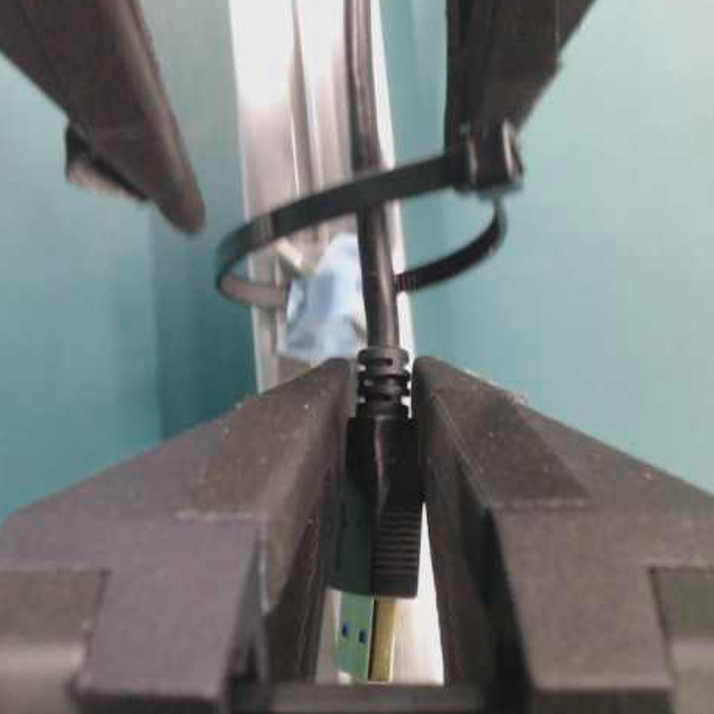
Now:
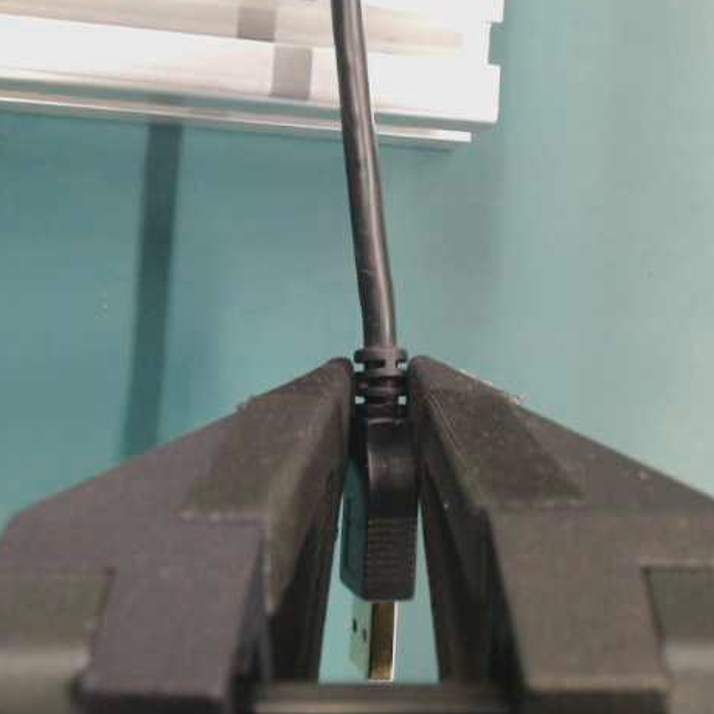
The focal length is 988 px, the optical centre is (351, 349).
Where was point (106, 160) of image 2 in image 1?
out of view
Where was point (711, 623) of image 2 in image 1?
on the gripper
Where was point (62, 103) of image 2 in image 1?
out of view
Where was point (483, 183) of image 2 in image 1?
out of view
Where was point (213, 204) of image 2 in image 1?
out of view
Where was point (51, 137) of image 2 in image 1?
out of view
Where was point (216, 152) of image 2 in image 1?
out of view
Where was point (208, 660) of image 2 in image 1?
on the gripper
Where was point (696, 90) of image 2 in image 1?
out of view
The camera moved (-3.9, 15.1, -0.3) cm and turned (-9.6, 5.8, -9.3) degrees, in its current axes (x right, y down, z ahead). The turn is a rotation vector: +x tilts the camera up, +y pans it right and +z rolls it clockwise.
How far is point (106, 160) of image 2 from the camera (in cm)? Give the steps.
In image 1: out of view, so can't triangulate
Depth by eye ≈ 20.4 cm
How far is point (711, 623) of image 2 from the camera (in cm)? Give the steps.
In image 1: it moves with the camera, so can't triangulate
Depth by eye ≈ 6.8 cm
